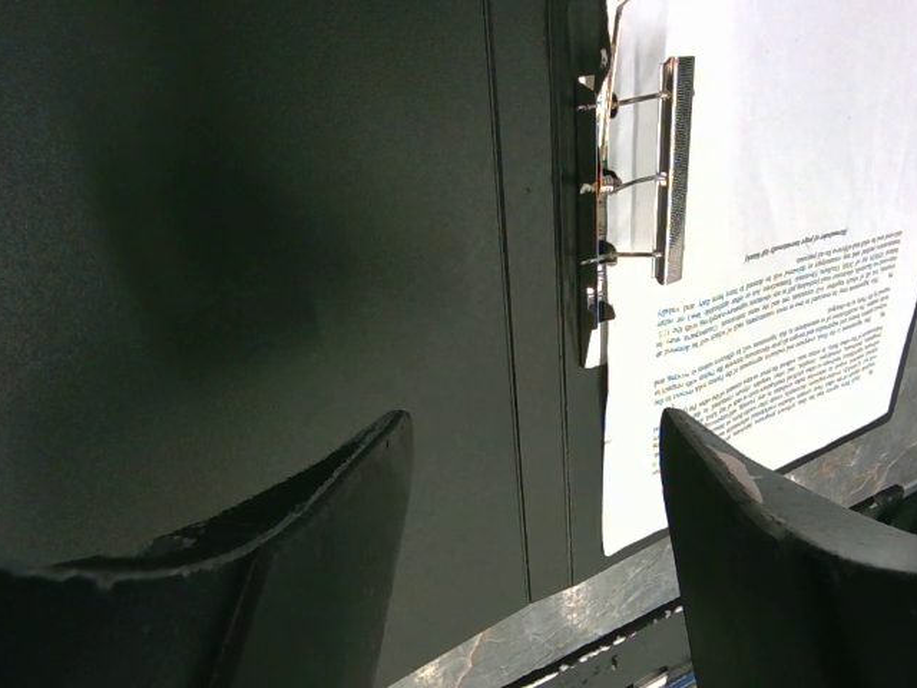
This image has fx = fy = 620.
Left or right: which way must the jaws travel to line up with the paper at pixel [841, 85]?
right

From the fingertips, how far forward (along the gripper axis) is the paper at pixel [841, 85] in centimetres?
15.8 cm

